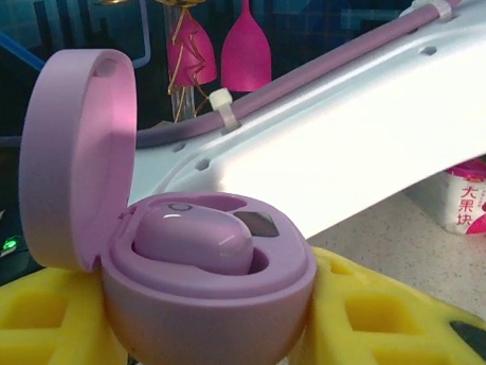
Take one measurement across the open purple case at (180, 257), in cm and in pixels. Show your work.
True size ≈ 5.5 cm
Edge pixels: (28, 105), (281, 358)
Apparent size = sqrt((281 - 28)^2 + (358 - 105)^2) = 358 px
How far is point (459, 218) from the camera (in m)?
0.50
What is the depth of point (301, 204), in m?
0.15
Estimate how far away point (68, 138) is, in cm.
5.7
